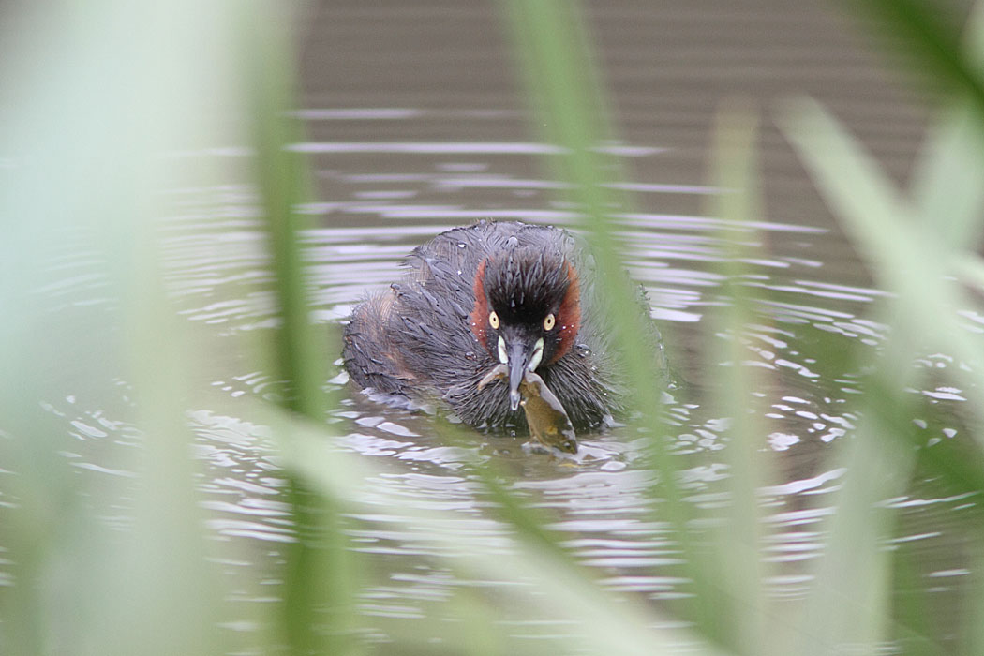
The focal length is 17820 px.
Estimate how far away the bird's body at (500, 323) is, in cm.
626.2
